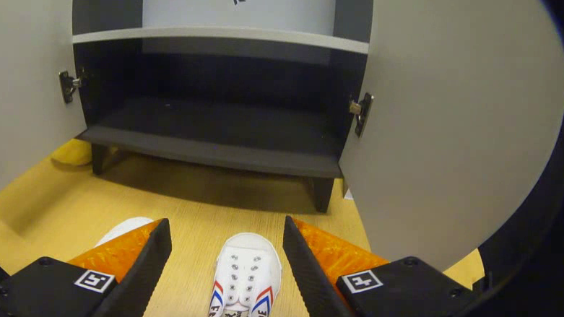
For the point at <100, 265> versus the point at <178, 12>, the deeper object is the point at <178, 12>.
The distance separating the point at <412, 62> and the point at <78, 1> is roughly 50 cm.
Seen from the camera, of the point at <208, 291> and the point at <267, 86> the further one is the point at <267, 86>.
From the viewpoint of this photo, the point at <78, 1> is 18 cm away.
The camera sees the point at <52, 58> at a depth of 18 cm.
